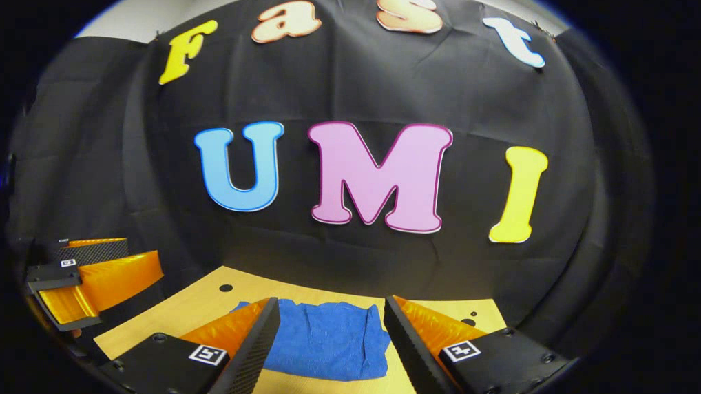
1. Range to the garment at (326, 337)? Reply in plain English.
Maybe 18.8 inches.
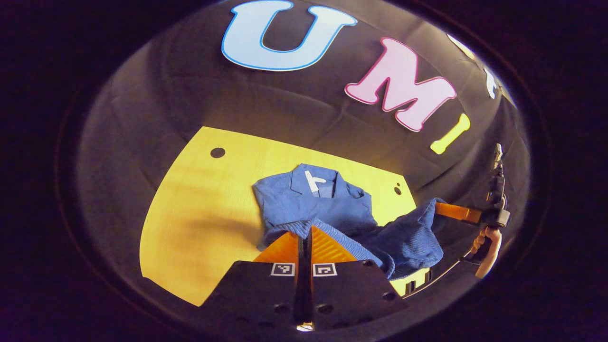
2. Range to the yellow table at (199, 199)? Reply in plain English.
Maybe 14.2 inches.
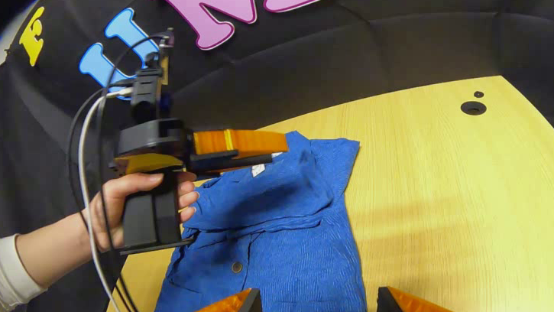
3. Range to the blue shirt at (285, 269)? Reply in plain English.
Maybe 12.5 inches.
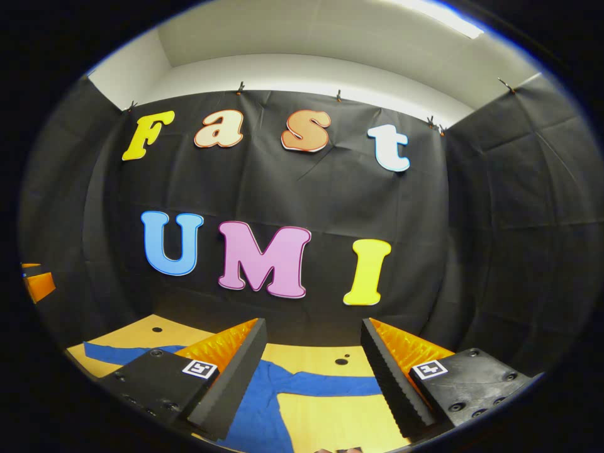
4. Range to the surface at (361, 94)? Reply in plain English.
Maybe 30.6 inches.
